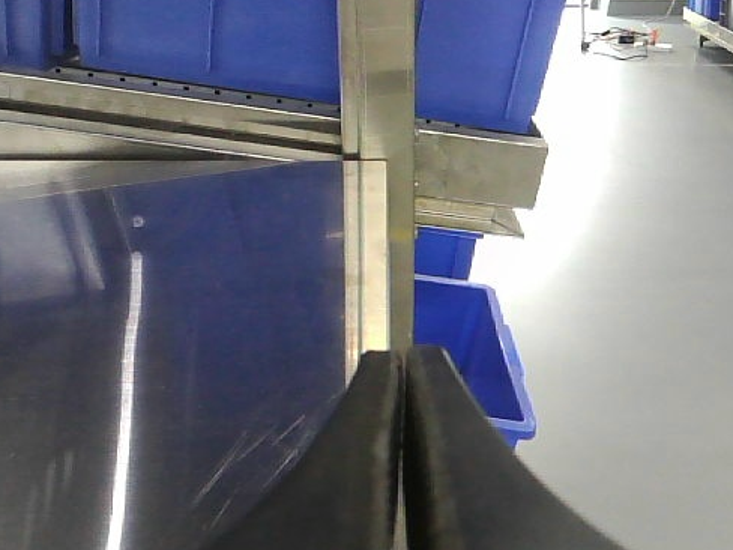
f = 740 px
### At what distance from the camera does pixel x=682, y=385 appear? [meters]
1.603

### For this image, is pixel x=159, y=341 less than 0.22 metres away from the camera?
No

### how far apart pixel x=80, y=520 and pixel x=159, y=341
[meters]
0.120

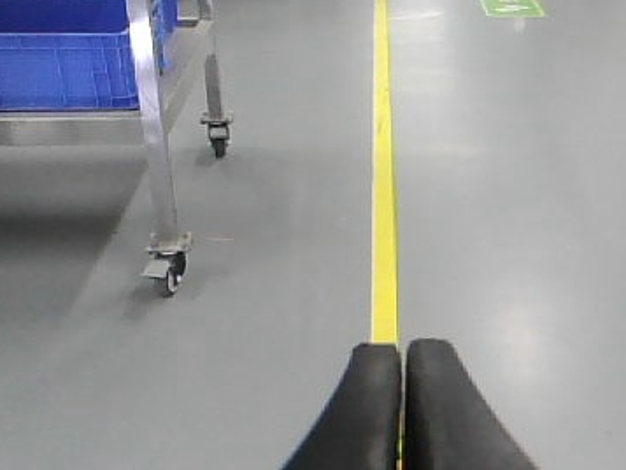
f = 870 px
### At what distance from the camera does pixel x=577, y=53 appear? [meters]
3.366

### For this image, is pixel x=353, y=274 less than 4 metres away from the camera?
Yes

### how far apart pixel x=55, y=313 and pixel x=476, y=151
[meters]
1.282

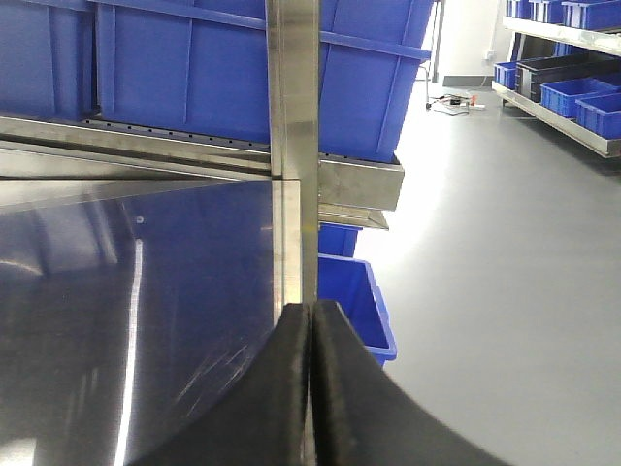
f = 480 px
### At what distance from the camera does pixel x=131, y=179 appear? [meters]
0.653

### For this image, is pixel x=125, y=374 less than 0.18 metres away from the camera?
No

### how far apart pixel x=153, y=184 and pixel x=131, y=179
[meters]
0.044

